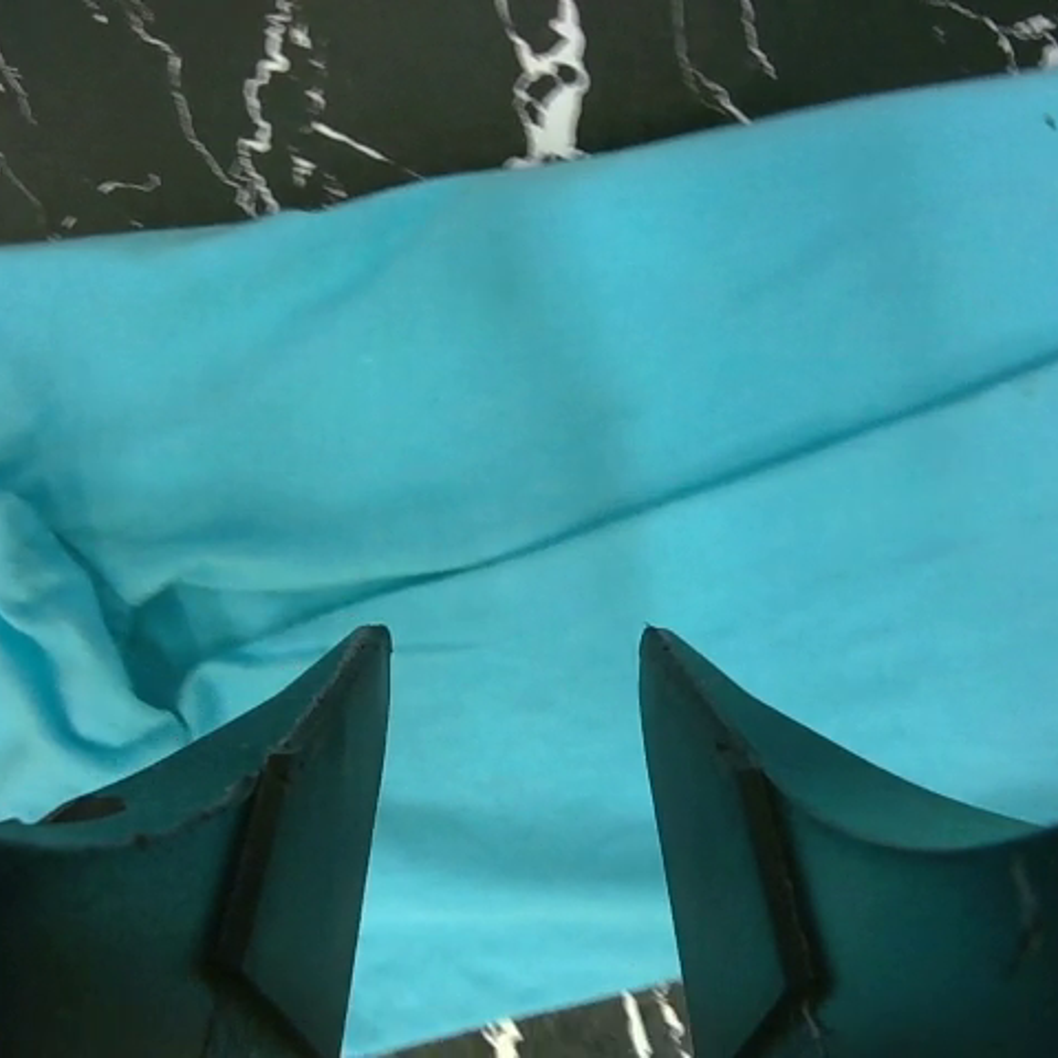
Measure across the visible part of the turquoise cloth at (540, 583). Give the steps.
True size ≈ 20.6 cm
Endpoints: (476, 177), (606, 991)
Apparent size = √((606 - 476)² + (991 - 177)²) = 824 px
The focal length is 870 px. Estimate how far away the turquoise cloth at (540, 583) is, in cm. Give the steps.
Depth = focal length × true size / apparent size = 870 × 20.6 / 824 = 21.8 cm
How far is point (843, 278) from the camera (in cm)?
20.4
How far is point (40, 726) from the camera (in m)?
0.195
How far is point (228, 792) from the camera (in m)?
0.080
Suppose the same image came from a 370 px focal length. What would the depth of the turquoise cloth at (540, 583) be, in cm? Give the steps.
Depth = focal length × true size / apparent size = 370 × 20.6 / 824 = 9.3 cm
